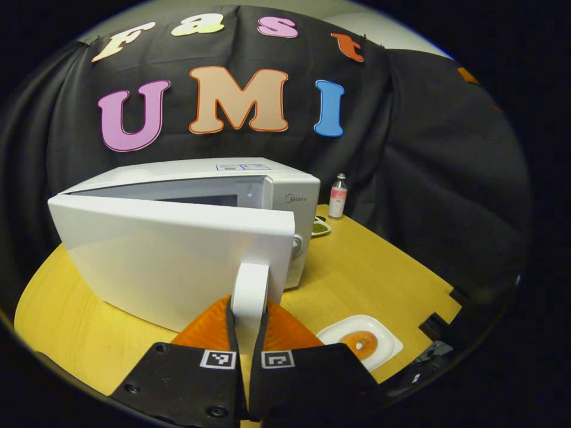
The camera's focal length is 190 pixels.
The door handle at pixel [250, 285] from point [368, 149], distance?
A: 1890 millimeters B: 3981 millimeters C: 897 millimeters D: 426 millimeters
C

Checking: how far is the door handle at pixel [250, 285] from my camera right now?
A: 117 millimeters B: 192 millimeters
A

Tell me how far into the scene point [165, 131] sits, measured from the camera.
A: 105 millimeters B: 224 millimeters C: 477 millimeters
C

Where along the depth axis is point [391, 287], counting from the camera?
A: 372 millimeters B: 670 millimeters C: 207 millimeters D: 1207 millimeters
A

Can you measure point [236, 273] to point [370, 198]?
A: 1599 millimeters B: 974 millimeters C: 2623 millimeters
B

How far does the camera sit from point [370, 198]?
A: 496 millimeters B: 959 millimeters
B

